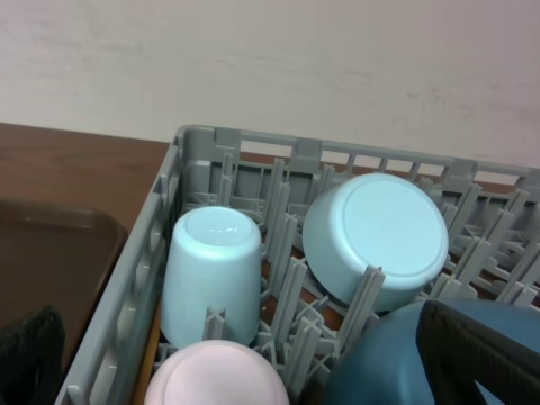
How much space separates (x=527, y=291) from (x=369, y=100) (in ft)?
1.15

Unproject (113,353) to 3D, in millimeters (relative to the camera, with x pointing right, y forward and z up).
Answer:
(-80, 179, -78)

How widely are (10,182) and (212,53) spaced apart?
0.33m

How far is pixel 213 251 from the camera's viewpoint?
21.5 centimetres

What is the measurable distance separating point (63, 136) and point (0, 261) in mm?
307

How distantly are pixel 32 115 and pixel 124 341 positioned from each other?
52.2cm

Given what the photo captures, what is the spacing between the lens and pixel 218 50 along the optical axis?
535 millimetres

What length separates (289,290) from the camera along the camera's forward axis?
0.843ft

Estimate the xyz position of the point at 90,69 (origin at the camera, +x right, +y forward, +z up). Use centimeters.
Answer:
(-27.5, 53.1, 20.5)

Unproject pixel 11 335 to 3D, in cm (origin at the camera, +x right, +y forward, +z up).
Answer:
(-5.4, 7.0, -2.8)

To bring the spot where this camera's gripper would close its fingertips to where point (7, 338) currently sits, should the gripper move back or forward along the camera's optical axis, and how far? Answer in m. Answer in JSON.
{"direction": "back", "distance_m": 0.025}

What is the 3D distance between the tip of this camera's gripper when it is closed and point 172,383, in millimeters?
66

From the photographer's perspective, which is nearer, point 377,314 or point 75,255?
point 377,314

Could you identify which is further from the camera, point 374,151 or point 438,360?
point 374,151

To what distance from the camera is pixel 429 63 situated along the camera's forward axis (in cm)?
57.0

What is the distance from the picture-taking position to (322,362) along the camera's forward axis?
0.26 metres

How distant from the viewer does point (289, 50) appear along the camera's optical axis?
544 millimetres

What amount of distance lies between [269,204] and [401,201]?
0.16 metres

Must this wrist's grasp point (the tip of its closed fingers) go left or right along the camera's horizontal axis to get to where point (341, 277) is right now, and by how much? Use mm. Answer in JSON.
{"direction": "right", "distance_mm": 65}

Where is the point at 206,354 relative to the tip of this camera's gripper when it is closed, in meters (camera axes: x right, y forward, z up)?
(-0.017, 0.060, -0.031)

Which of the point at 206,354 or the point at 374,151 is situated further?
the point at 374,151

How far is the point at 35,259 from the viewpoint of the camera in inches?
12.42

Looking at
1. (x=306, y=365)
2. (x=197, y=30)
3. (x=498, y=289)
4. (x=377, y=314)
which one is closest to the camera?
(x=306, y=365)

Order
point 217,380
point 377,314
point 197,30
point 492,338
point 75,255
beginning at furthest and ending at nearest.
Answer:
point 197,30
point 75,255
point 377,314
point 217,380
point 492,338

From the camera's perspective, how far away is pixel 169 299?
9.31 inches

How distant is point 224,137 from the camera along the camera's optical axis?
418 millimetres

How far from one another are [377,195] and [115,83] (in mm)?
442
